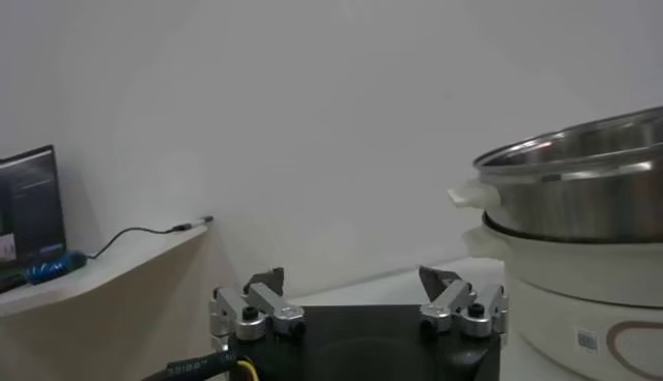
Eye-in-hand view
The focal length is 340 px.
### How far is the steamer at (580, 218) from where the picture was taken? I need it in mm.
280

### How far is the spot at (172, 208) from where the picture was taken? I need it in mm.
770

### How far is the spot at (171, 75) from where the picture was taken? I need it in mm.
727

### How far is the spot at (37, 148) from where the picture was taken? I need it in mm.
781

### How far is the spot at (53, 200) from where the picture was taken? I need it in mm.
768

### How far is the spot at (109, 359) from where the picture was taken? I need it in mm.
849

